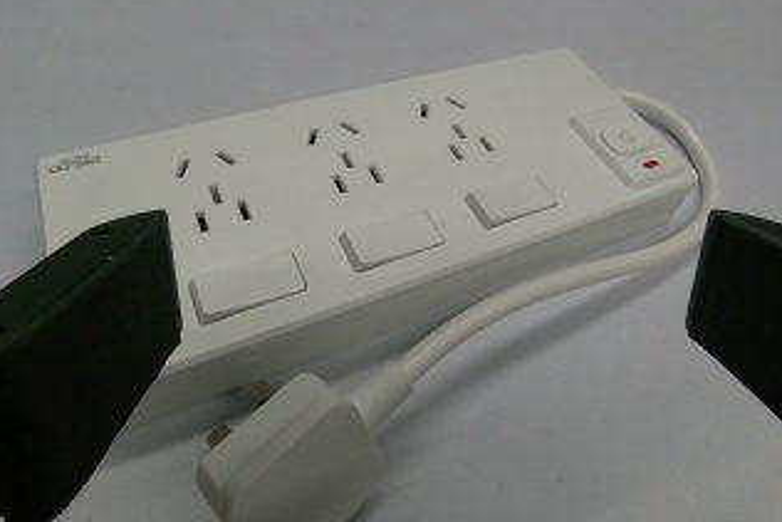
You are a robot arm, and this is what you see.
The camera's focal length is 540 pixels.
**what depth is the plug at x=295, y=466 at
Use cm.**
11.4 centimeters

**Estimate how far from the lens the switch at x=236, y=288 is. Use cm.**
14.7 centimeters

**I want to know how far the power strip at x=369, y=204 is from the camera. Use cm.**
17.1 centimeters

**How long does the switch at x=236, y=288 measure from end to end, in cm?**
2.9 centimeters

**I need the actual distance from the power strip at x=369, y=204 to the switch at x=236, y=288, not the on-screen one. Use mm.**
49 millimeters

